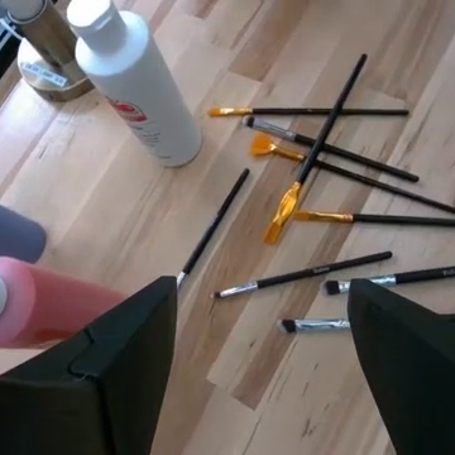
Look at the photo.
If the two vertical halves of the frame changed places, would the white-capped bottle at x=118, y=56 be found to the left of the centre line?
no
Gust hitting the white-capped bottle at x=118, y=56 on its outward-facing side: would it move left or right in the photo?
right
